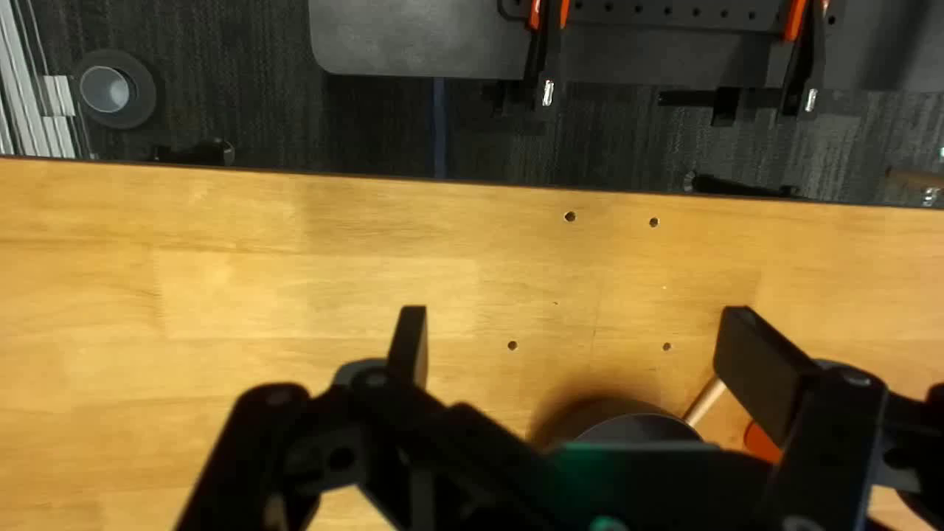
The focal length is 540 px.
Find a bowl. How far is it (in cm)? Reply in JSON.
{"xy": [640, 428], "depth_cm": 49.6}
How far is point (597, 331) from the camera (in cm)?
52.7
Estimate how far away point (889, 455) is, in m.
0.113
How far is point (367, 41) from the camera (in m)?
0.437
